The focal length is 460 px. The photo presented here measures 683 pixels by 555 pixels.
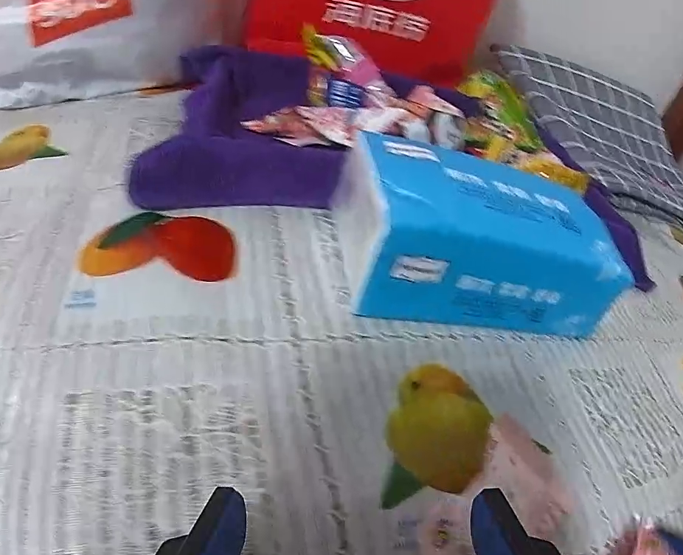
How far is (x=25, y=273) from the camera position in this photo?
0.188 meters

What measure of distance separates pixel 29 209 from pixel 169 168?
0.091 meters

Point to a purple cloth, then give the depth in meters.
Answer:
[234,164], 0.241 meters

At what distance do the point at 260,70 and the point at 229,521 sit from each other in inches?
15.32

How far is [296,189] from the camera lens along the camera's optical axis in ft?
0.859

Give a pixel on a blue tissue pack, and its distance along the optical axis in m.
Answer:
(484, 245), 0.196 m

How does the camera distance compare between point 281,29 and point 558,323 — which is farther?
point 281,29

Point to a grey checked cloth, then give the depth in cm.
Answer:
(602, 119), 52.9 cm

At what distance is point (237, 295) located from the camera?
0.207 meters

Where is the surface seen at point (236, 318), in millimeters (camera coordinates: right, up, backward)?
(-47, -17, -197)

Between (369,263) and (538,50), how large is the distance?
532mm

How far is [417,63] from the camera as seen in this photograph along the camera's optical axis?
1.403 feet

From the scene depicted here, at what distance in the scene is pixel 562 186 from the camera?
270 mm

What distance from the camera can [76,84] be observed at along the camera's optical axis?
33.6 centimetres

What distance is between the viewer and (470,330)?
0.745 feet

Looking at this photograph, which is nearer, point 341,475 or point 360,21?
point 341,475

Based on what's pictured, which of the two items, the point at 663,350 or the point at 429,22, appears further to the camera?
the point at 429,22

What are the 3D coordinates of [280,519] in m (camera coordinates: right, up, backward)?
(-0.021, -0.080, -0.135)

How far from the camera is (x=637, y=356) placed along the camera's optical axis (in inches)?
10.23

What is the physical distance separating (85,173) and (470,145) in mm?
299
